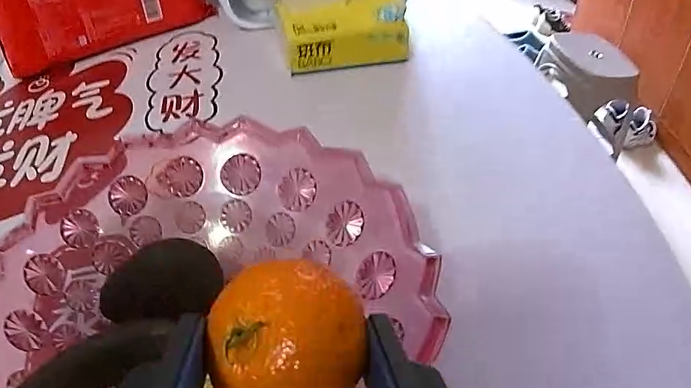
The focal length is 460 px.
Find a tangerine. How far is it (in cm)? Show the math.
Position in the image: (288, 324)
Edges: (207, 343), (365, 343)
Size in pixels = 365 − 207 = 158 px
Actual size ≈ 3.8 cm
Distance from the camera = focal length × actual size / size in pixels = 460 × 3.8 / 158 = 11.1 cm
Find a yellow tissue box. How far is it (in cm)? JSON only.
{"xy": [342, 16], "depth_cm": 44.7}
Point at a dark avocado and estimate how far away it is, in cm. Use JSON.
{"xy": [171, 277], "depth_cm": 26.1}
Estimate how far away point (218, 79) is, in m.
0.485
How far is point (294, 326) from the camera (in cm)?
10.1
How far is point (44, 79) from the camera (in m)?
0.537
